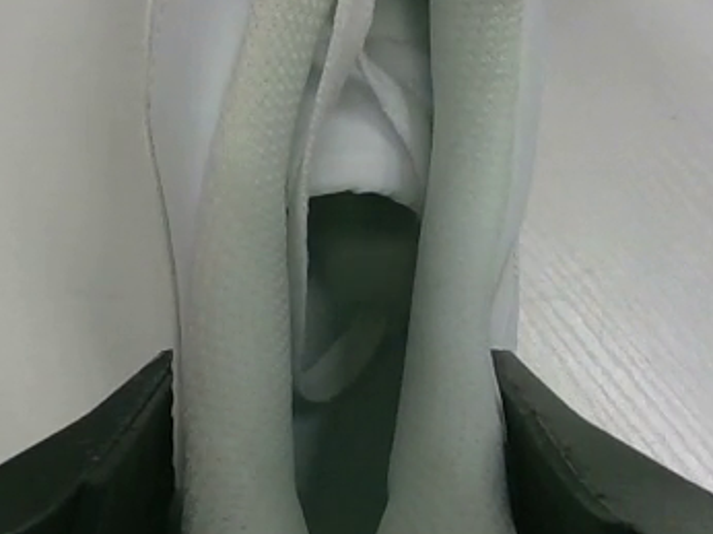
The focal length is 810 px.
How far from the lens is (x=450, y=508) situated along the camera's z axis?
98mm

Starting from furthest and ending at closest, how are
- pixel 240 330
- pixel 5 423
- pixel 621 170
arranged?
1. pixel 621 170
2. pixel 5 423
3. pixel 240 330

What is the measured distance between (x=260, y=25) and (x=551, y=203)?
137 millimetres

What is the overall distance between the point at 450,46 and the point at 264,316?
0.05 m

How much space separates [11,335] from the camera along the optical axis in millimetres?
216

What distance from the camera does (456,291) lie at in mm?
112

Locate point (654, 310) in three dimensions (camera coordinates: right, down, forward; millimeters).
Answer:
(83, 12, 227)

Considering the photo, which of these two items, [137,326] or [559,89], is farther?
[559,89]

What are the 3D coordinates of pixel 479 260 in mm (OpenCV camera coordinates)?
(17, -1, 114)

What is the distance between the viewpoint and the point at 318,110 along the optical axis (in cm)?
12.0

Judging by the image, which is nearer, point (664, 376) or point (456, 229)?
point (456, 229)

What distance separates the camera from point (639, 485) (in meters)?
0.09

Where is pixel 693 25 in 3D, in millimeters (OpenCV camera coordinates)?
(103, -73, 247)

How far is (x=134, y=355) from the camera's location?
217mm

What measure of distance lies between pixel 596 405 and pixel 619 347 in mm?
17

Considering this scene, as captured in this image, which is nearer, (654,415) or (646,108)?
(654,415)

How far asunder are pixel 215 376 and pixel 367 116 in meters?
0.05

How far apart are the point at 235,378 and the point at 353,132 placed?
0.05m

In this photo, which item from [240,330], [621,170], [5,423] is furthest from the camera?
[621,170]

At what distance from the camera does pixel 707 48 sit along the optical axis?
24.6 centimetres

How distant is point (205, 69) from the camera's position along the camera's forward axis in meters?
0.12

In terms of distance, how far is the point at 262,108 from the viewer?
11.3 cm

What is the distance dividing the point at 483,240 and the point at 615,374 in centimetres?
12.4
